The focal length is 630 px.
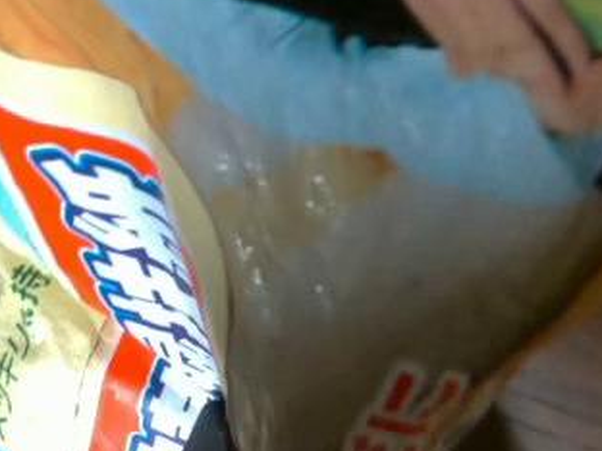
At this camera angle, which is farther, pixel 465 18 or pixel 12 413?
pixel 12 413

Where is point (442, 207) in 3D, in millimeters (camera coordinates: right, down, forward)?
(12, -2, 53)

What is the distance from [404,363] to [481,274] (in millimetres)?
11

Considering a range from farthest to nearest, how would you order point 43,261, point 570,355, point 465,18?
point 570,355
point 43,261
point 465,18

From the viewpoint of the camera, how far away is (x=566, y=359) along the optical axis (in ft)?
0.376

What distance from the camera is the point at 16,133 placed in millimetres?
74

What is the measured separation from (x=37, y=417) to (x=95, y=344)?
0.020 metres

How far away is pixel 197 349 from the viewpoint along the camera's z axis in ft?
0.294

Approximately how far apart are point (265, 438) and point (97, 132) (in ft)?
0.123

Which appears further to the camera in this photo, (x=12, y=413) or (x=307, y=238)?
(x=12, y=413)

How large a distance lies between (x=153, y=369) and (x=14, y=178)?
0.124 feet

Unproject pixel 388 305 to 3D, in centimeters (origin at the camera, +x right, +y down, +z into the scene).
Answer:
(0.8, 0.7, 5.6)

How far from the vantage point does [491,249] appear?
5.4 centimetres

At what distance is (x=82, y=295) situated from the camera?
9.8cm

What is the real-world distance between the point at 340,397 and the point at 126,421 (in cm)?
5.4

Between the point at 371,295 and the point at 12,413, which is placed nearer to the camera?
the point at 371,295

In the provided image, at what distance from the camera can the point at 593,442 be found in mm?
117

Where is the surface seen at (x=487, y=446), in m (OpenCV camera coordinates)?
(0.035, 0.042, 0.123)

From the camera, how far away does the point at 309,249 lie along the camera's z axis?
0.057m

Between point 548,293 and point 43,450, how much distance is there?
0.302 ft

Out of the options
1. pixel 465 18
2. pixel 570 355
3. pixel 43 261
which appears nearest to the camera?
pixel 465 18

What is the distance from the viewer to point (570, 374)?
115 mm

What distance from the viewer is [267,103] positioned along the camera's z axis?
5.4cm
